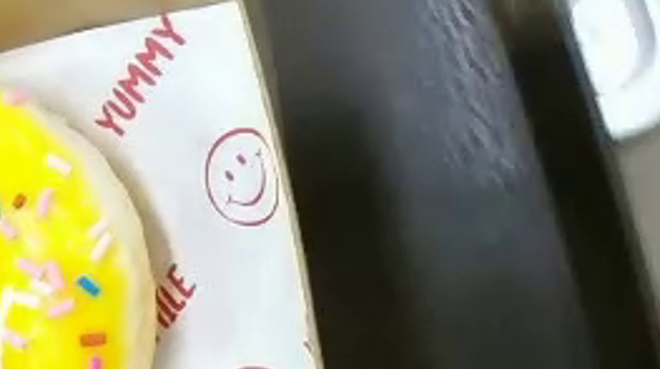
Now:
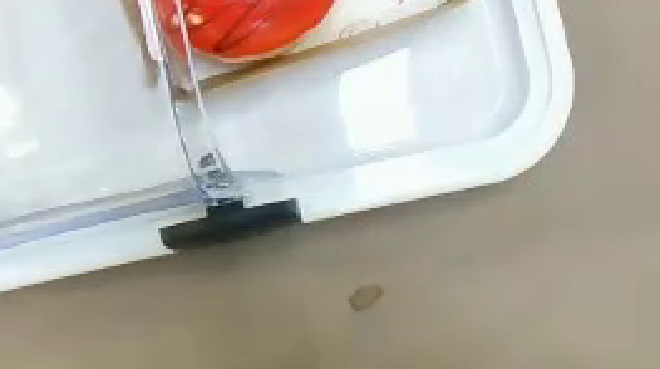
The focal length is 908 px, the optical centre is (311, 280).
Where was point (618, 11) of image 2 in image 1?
out of view
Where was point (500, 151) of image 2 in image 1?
[632, 103]
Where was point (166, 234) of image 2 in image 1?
hidden
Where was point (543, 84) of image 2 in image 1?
out of view
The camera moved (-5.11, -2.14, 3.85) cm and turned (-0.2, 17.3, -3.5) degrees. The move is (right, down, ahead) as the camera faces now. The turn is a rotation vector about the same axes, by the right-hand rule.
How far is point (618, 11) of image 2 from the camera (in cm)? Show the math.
Same point in image 1: out of view, so can't triangulate
Depth by eye ≈ 39.1 cm
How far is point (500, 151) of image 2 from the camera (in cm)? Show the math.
Same point in image 1: (632, 103)
Lens distortion: too large to triangulate
Depth by eye ≈ 37.1 cm
